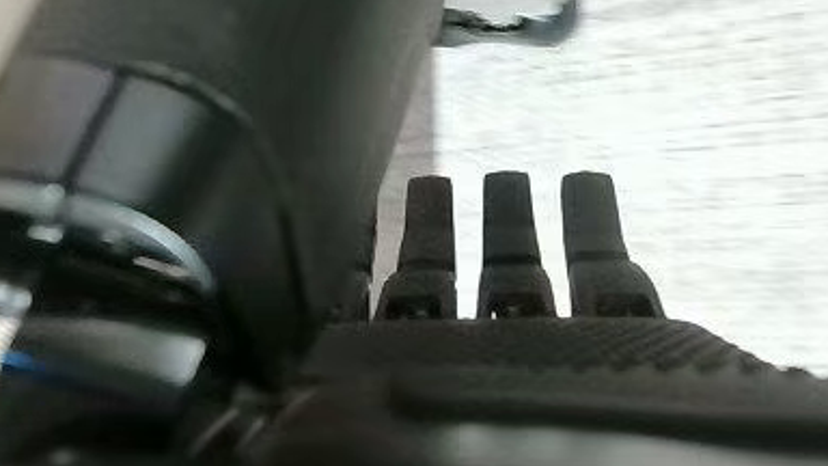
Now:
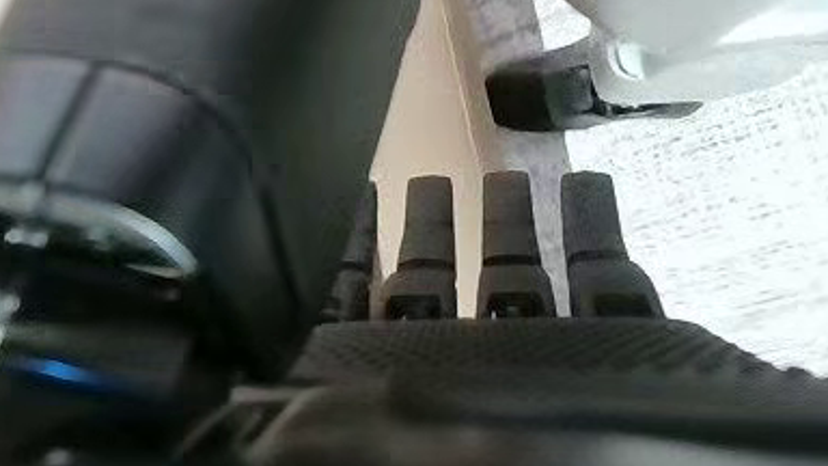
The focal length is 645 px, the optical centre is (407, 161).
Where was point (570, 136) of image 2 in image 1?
[445, 56]
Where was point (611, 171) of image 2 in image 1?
[476, 96]
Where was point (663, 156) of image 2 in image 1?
[526, 90]
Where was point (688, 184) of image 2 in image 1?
[543, 121]
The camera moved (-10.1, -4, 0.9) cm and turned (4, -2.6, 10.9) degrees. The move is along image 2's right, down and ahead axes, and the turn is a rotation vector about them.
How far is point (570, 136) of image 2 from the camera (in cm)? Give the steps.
Match in image 1: (445, 56)
Lens distortion: small
With the camera's turn undone = (445, 56) rotated by (-4, 2.6, -10.9) degrees = (458, 93)
Shift in x = 458 − 570 = -112 px
Pixels from centre = 458 − 407 = 51 px
Depth = (focal length × move right − pixels from centre × move ahead) ÷ shift = (645 × (-10.1) − 51 × 0.9) ÷ (-112) = (-6514.5 − 45.9) ÷ (-112) = -6560.4 ÷ (-112) = 58.6 cm
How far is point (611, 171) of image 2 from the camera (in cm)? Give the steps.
Match in image 1: (476, 96)
Lens distortion: small
With the camera's turn undone = (476, 96) rotated by (-4, 2.6, -10.9) degrees = (496, 126)
Shift in x = 496 − 611 = -115 px
Pixels from centre = 496 − 407 = 89 px
Depth = (focal length × move right − pixels from centre × move ahead) ÷ shift = (645 × (-10.1) − 89 × 0.9) ÷ (-115) = (-6514.5 − 80.1) ÷ (-115) = -6594.6 ÷ (-115) = 57.3 cm
